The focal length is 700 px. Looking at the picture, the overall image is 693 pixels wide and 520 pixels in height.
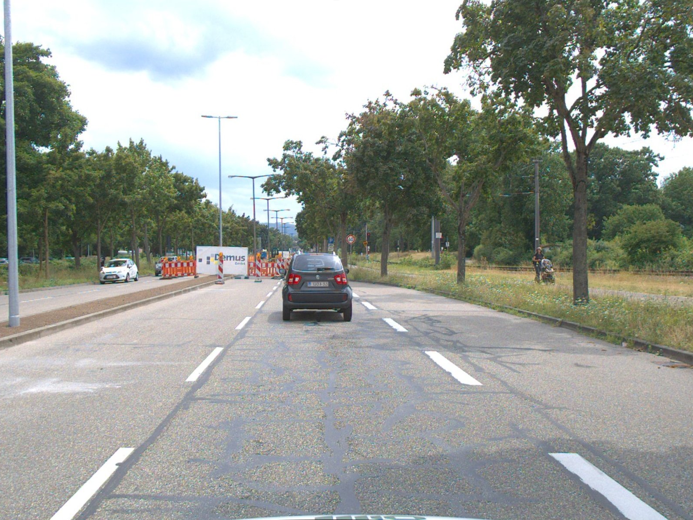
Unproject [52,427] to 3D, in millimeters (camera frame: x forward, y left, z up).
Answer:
(6231, 2636, -1435)

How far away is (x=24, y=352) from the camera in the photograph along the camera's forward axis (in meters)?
10.9

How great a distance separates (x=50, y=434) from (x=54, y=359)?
4518mm

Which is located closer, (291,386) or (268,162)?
(291,386)

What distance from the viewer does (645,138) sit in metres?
19.9

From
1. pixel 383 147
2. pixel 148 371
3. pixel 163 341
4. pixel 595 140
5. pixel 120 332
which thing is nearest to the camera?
pixel 148 371

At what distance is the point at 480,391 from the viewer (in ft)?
26.7

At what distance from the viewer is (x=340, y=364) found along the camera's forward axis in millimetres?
10151

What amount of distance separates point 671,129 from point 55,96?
1455 inches

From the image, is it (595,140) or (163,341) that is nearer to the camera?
(163,341)

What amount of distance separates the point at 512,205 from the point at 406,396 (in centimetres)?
6798

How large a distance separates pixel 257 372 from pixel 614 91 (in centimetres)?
972

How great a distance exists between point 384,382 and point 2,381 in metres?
4.63

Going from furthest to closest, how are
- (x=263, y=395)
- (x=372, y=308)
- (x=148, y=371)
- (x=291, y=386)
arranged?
1. (x=372, y=308)
2. (x=148, y=371)
3. (x=291, y=386)
4. (x=263, y=395)

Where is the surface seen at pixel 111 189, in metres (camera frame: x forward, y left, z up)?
(49.37, 16.73, 4.77)

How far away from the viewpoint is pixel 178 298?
82.1 ft

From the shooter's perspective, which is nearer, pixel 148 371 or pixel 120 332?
pixel 148 371

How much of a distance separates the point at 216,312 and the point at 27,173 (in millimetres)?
26255

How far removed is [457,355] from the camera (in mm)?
10979

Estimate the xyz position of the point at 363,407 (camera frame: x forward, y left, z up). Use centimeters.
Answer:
(709, -17, -143)

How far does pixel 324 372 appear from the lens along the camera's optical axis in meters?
9.25

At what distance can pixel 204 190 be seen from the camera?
70137 millimetres

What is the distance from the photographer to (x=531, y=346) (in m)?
12.3
